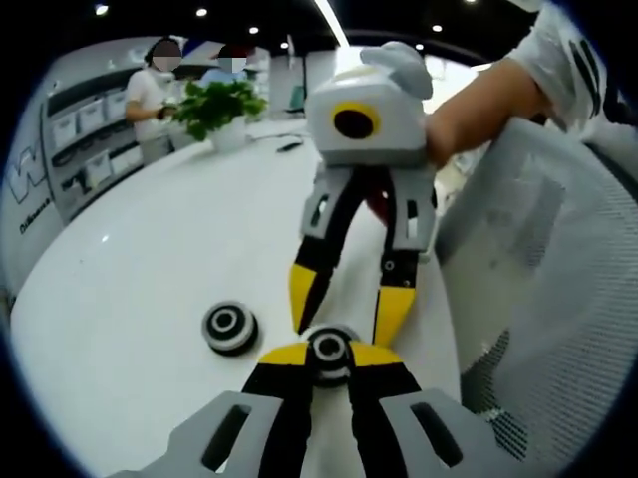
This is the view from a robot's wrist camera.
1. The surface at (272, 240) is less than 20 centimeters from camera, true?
No.
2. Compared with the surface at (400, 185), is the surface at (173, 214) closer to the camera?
No.
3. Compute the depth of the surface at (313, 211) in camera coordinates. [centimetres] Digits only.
15.5
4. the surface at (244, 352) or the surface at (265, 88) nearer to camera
surface at (244, 352)
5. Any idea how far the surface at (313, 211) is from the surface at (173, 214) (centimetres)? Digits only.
29.7
